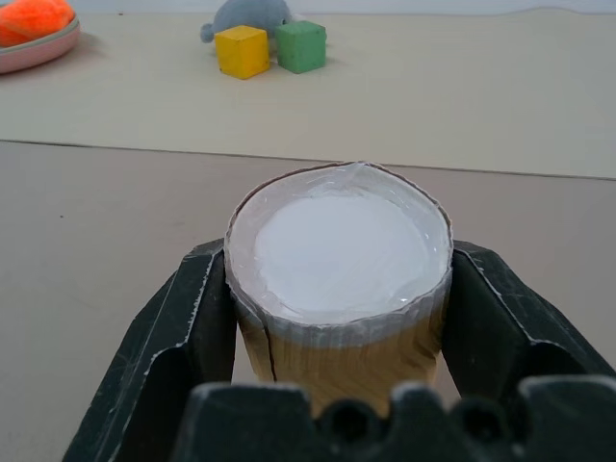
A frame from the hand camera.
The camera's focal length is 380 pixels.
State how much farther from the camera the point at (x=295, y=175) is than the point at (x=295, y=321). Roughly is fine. approx. 3cm
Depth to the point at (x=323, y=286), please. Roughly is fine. approx. 8cm
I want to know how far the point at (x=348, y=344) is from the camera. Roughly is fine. approx. 7cm
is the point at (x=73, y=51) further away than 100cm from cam nope
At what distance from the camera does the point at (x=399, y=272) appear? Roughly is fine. approx. 8cm
